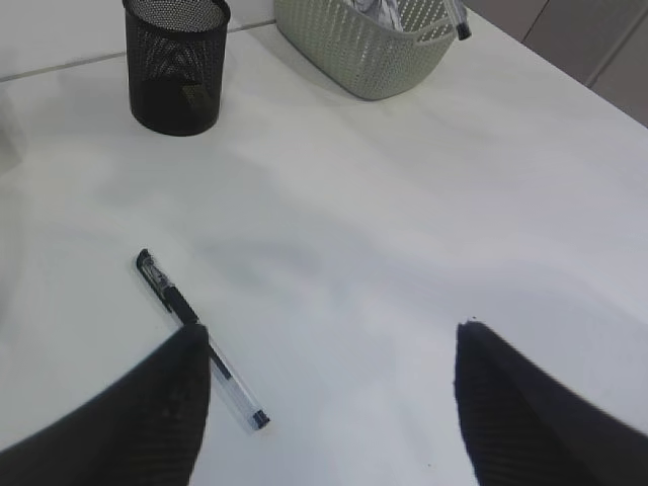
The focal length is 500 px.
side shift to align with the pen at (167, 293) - left by 11.2 cm
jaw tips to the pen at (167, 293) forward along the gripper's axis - 20.2 cm
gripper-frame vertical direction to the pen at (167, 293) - down
